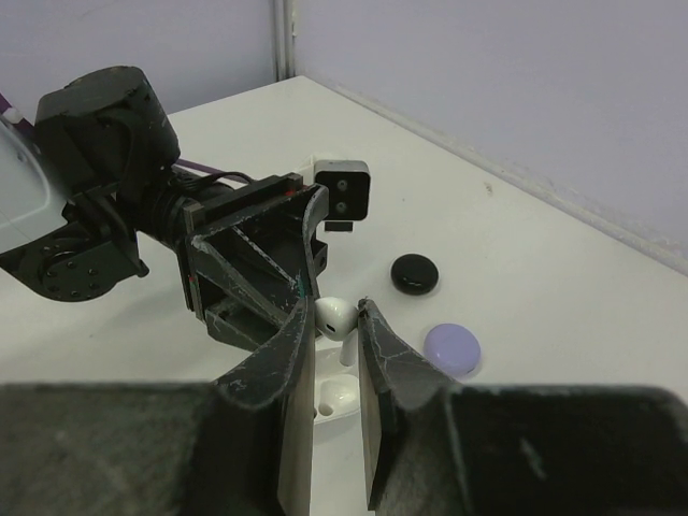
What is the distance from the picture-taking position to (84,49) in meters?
0.589

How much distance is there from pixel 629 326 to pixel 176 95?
2.403 ft

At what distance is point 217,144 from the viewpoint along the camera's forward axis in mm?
607

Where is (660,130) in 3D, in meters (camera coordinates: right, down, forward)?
(0.330, -0.134, 0.432)

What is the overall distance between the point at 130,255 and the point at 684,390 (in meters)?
0.470

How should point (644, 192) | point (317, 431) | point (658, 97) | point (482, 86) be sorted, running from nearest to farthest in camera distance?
point (317, 431) < point (658, 97) < point (644, 192) < point (482, 86)

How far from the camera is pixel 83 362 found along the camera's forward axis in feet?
1.151

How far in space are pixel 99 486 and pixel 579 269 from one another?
0.521 m

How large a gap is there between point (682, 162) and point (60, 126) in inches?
21.55

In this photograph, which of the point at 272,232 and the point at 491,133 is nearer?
the point at 272,232

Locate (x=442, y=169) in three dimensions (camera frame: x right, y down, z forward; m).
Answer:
(0.140, -0.128, 0.596)

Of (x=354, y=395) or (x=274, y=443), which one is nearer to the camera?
(x=274, y=443)

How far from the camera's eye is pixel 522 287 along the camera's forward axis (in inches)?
17.46

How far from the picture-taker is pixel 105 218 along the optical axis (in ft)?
0.888

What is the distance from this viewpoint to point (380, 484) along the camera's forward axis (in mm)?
78

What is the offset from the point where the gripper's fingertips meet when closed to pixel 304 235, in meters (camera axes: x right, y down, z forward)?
(-0.020, -0.030, 0.086)

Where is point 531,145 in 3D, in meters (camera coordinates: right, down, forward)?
(0.244, -0.148, 0.542)

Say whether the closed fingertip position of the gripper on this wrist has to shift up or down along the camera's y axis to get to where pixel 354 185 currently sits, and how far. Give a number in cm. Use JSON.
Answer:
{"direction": "up", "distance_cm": 7.0}

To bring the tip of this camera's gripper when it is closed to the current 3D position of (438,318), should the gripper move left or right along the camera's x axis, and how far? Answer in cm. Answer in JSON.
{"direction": "right", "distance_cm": 9.3}

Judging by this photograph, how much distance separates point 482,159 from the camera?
23.70 inches

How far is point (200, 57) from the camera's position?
70.5 cm

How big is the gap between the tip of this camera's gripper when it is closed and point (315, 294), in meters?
0.060

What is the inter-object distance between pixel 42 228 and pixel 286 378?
24.4cm

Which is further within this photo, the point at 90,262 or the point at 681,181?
the point at 681,181

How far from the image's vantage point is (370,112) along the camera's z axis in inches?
27.84

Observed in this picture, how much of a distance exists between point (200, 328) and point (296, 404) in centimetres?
33.0

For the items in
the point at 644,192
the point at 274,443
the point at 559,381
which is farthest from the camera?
the point at 644,192
